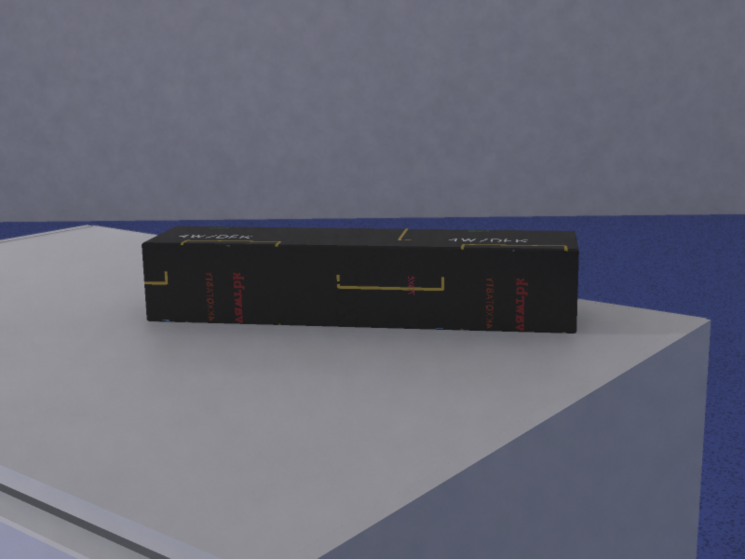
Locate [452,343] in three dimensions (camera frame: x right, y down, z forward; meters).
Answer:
(0.035, 0.028, 0.444)

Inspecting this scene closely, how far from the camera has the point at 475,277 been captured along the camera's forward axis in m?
0.457

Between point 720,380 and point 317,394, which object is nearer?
point 317,394

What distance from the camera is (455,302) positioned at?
0.461 metres

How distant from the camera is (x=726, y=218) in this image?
4064 mm

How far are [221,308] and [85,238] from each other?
0.266 metres

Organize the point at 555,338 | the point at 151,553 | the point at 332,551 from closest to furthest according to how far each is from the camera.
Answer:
the point at 332,551
the point at 555,338
the point at 151,553

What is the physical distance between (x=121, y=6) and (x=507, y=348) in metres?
3.945

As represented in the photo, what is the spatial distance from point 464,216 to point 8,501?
3.934m

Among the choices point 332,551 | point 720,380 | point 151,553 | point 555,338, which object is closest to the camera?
point 332,551

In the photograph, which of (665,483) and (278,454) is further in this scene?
(665,483)

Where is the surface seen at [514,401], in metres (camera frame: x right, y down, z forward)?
(0.052, 0.045, 0.371)

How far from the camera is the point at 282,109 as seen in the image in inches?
162.50

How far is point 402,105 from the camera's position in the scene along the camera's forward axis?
161.71 inches

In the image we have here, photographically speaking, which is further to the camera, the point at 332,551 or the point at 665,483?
the point at 665,483

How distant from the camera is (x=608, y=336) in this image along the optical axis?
1.476 feet

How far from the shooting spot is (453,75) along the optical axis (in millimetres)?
4074

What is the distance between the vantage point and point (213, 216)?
423.9cm

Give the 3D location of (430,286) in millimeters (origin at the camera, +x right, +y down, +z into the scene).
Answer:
(27, 3, 461)

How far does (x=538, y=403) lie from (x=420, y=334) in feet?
0.330

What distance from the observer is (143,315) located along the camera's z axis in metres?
0.500

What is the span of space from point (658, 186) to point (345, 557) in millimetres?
4083

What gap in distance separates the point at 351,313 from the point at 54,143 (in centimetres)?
399.2
